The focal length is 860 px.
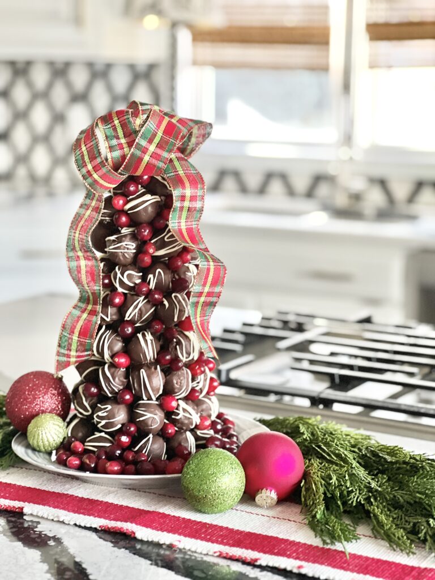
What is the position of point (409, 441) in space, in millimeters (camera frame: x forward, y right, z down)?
(958, 215, 170)

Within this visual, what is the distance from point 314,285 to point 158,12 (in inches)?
43.1

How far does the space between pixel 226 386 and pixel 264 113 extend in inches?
111

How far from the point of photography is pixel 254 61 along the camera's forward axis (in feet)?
12.2

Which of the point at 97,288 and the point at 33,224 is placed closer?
the point at 97,288

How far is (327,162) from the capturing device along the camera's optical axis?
11.8 ft

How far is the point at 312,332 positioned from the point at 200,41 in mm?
2685

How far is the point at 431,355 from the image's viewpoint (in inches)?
52.8

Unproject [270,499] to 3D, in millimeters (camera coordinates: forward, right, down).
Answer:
(762, 47, 187)

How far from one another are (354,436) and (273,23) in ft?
10.0

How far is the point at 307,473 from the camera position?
0.78 m

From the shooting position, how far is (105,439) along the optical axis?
2.66 ft

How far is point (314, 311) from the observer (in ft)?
8.81

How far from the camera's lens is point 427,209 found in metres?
3.38

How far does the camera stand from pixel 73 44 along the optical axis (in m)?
3.05

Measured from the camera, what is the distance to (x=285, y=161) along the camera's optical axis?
365 centimetres

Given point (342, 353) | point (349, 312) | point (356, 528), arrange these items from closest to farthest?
1. point (356, 528)
2. point (342, 353)
3. point (349, 312)

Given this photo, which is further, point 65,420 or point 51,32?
point 51,32

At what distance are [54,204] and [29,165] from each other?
2.02 feet

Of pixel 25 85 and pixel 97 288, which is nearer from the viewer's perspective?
pixel 97 288

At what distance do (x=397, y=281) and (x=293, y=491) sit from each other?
204cm

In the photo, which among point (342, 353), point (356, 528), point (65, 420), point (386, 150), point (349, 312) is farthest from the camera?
point (386, 150)

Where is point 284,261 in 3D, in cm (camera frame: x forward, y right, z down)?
(293, 23, -10)
